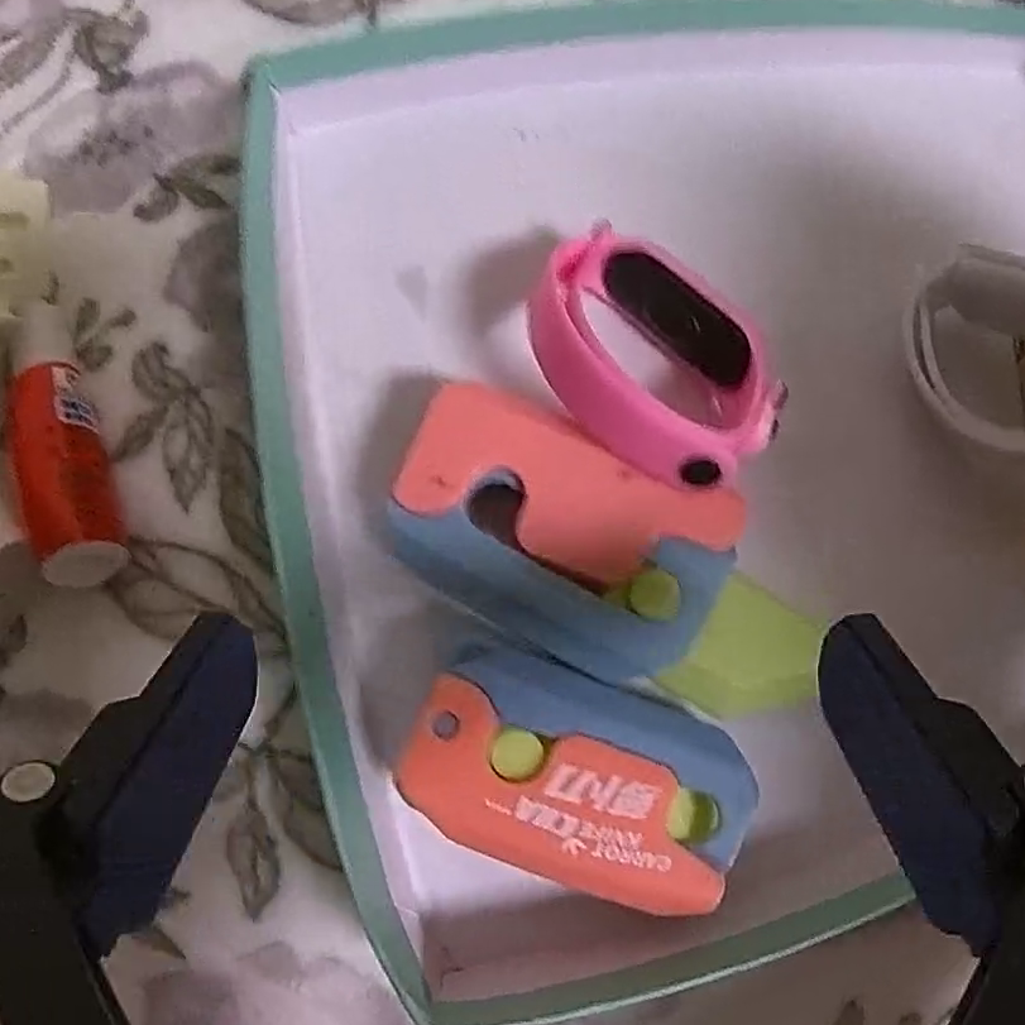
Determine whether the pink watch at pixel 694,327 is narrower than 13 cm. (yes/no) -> Yes
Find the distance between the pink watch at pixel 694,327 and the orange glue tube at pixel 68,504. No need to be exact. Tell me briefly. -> I'd say 15 cm.
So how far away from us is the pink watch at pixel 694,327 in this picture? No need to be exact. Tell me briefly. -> Looks like 17 cm.
